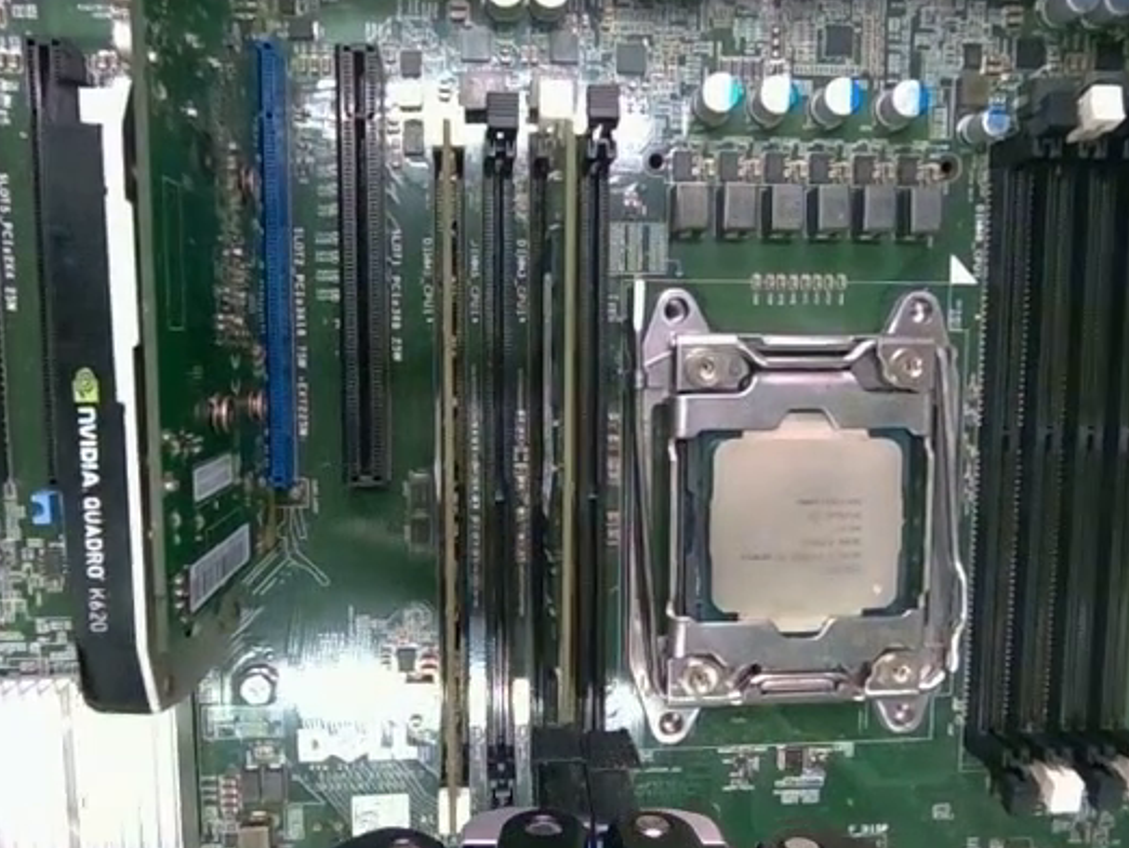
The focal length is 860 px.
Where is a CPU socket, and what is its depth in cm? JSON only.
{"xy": [797, 572], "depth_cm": 19.0}
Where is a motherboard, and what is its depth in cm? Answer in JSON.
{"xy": [440, 360], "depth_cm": 18.6}
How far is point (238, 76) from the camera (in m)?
0.15
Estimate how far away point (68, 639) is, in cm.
18.7
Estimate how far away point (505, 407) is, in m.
0.19
